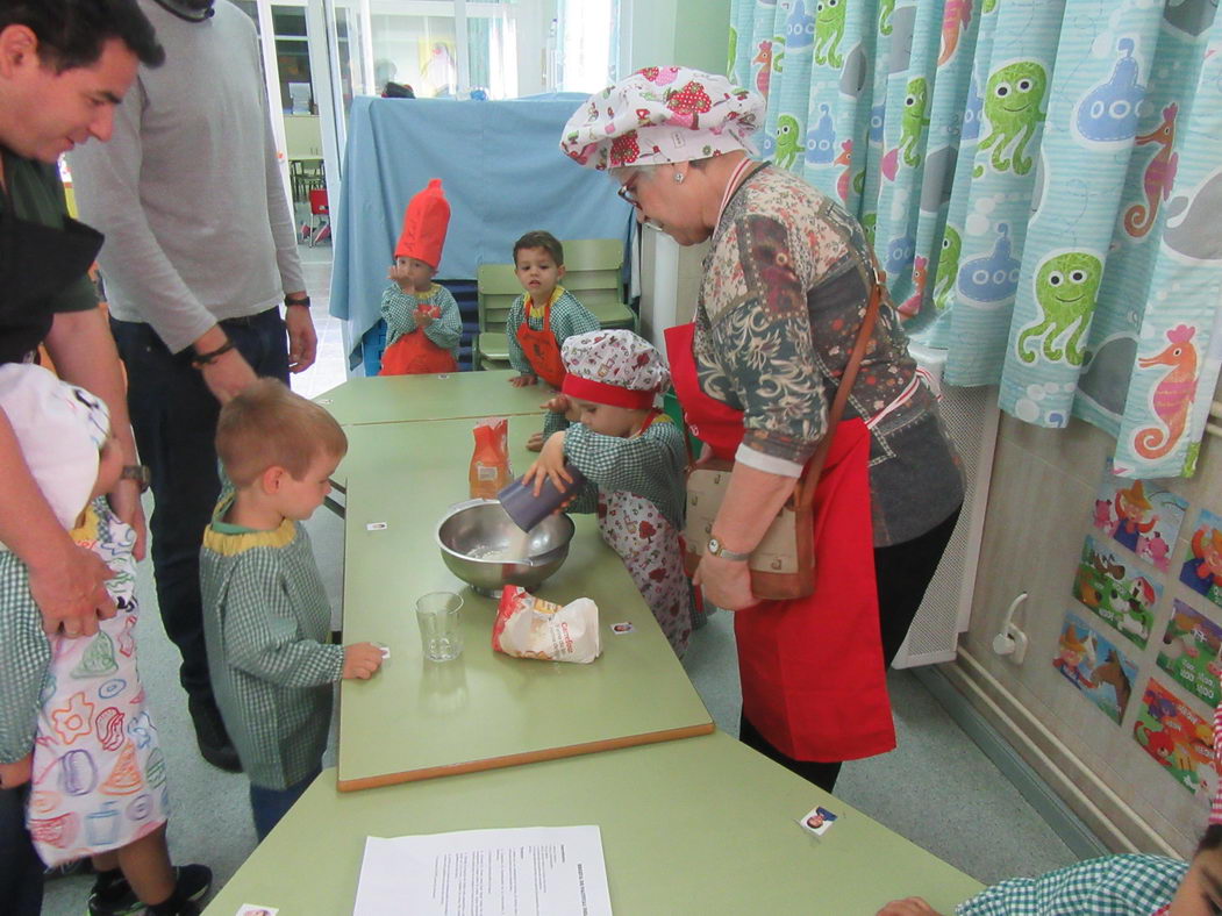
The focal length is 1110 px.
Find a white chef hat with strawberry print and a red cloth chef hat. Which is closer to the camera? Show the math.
White chef hat with strawberry print: at (663, 119), depth ≈ 159.1 cm
Red cloth chef hat: at (426, 226), depth ≈ 330.9 cm
Depths: 159.1 < 330.9
Answer: white chef hat with strawberry print
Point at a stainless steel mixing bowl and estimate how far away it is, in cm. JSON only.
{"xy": [495, 536], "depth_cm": 208.4}
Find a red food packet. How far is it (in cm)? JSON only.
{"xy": [490, 458], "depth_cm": 230.5}
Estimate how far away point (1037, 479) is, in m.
2.285
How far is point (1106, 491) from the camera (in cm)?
210.0
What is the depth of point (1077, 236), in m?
1.943
